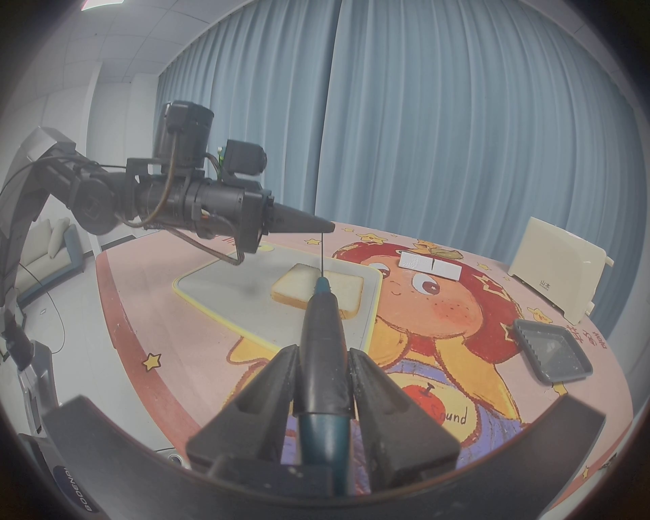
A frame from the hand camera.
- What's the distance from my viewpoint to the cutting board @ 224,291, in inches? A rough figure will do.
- Around 8 in
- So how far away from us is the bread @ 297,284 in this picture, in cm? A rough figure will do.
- Around 21 cm
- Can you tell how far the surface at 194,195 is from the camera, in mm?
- Around 130 mm
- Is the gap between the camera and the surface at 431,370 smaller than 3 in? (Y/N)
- N
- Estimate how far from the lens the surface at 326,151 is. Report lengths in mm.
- Around 933 mm
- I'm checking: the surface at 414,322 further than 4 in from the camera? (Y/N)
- Y
